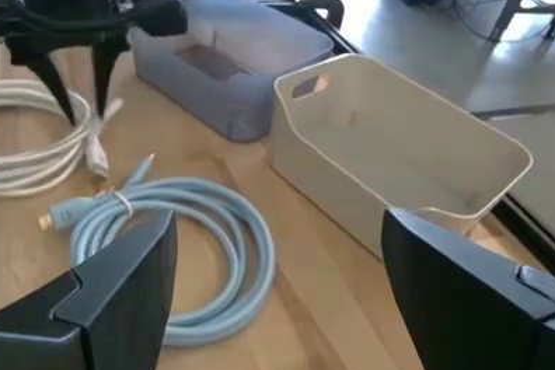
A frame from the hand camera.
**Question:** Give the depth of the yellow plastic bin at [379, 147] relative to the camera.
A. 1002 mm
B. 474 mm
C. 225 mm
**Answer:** B. 474 mm

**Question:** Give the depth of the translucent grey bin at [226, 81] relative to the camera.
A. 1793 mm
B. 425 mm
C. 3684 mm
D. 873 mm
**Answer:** B. 425 mm

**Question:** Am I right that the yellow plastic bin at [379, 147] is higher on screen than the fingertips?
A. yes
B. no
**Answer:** A. yes

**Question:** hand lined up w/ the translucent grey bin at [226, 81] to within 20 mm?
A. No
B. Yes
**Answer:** A. No

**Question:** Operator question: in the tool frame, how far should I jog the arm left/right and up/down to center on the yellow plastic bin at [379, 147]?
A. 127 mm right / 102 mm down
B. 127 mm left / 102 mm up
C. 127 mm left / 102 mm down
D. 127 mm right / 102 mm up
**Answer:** A. 127 mm right / 102 mm down

